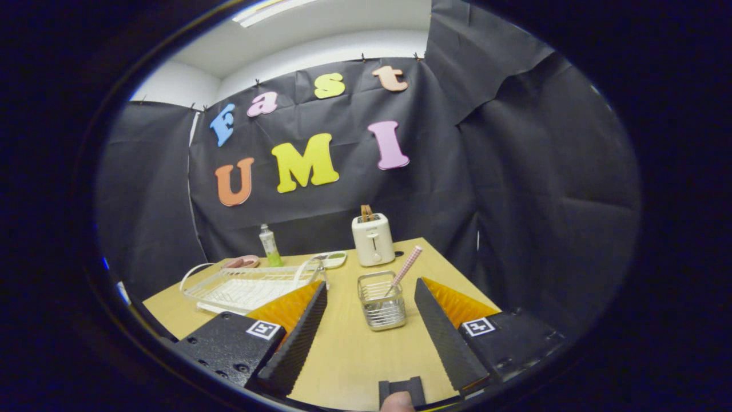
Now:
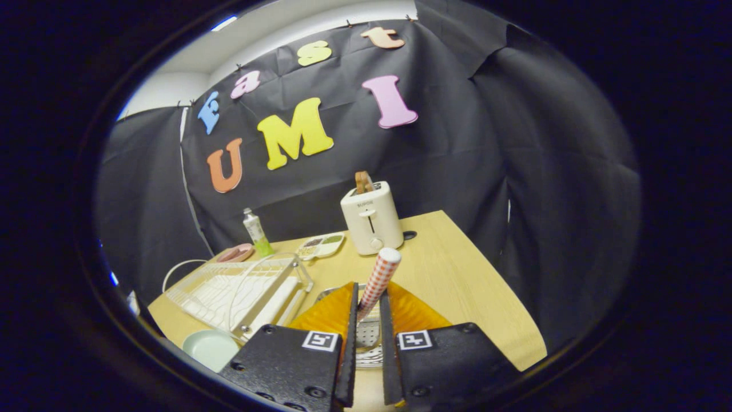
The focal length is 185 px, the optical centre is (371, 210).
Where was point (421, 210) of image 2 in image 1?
[406, 236]
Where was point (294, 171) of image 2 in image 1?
[301, 197]
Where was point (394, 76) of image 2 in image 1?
[395, 122]
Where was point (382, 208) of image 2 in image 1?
[383, 232]
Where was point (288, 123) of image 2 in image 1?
[301, 153]
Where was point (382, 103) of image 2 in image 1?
[382, 147]
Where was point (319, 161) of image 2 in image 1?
[325, 191]
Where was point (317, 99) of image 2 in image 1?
[328, 135]
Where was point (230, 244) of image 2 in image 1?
[228, 253]
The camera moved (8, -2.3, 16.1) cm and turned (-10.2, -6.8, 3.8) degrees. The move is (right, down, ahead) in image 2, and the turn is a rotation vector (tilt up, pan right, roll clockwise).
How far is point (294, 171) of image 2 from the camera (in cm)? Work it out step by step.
In image 1: (301, 197)
Lens distortion: too large to triangulate
Depth ≈ 71.9 cm
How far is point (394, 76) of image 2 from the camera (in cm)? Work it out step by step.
In image 1: (395, 122)
Lens distortion: too large to triangulate
Depth ≈ 56.9 cm
